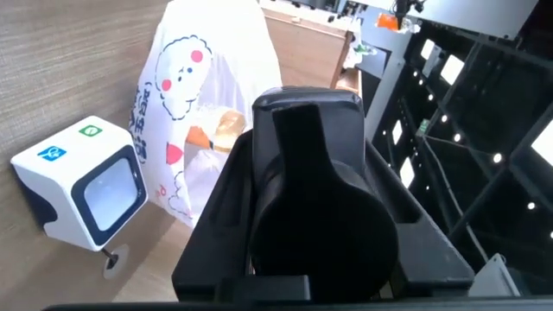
[request] Report the point-to-point distance between the pack at (177, 95) and the scanner at (82, 194). [cm] Return JSON.
[reply] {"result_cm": 13.8}
[request] Report the point-to-point distance between point (66, 260) and point (118, 103). [cm] Return JSON.
[reply] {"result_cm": 21.7}
[request] Report the point-to-point distance between point (83, 46) and point (18, 48). [cm] Return JSON.
[reply] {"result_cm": 6.2}
[request] Report the point-to-point distance between point (164, 171) and point (109, 33). [cm] Return JSON.
[reply] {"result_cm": 16.6}
[request] Depth estimate for the pack at (177, 95), please. [cm] Return JSON.
[reply] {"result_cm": 32.0}
[request] Tell me the distance between the camera and the scanner at (82, 194). [cm] Return JSON.
[reply] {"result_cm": 26.3}
[request] Checking: how far is point (109, 33) from my camera right now (cm)? Return JSON.
[reply] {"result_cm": 30.5}
[request] the depth at point (164, 171) (cm)? Return JSON.
[reply] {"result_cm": 35.2}
